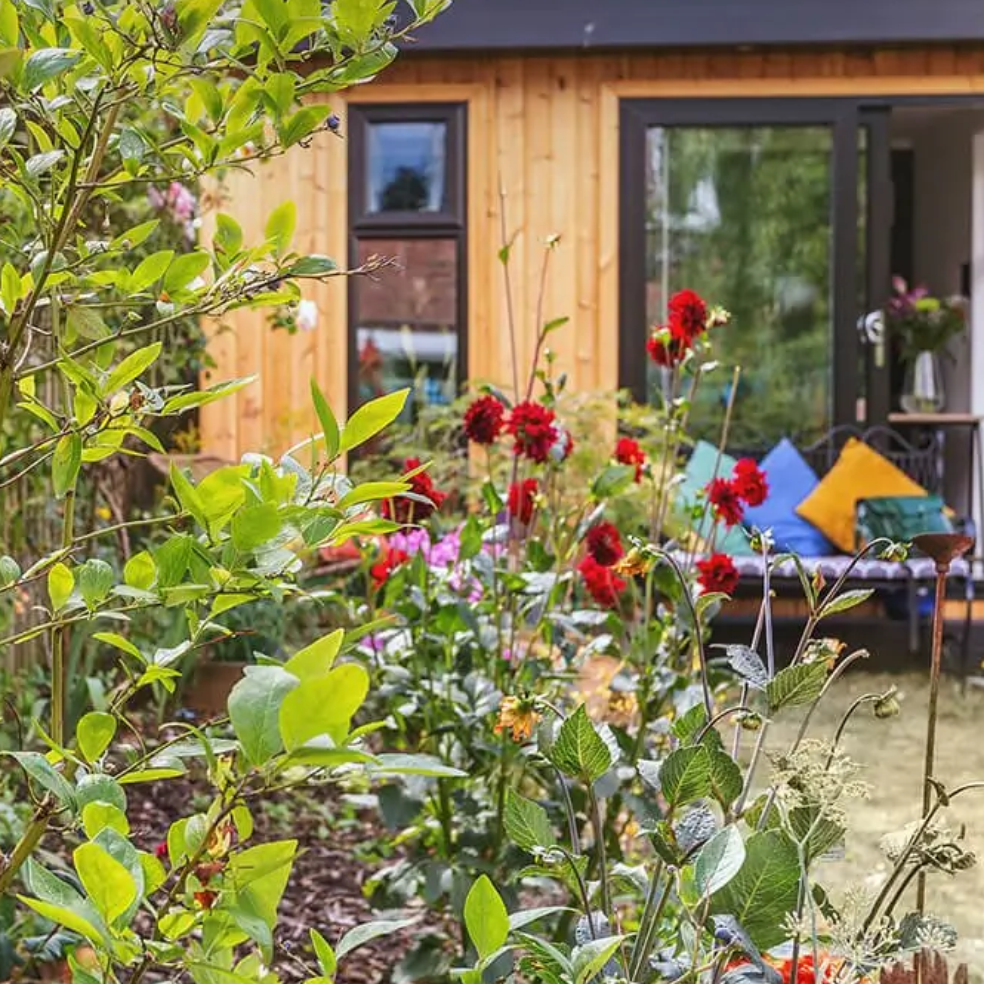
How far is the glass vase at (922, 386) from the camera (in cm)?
833.6
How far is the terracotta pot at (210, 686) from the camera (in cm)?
394.5
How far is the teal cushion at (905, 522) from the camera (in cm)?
646.9
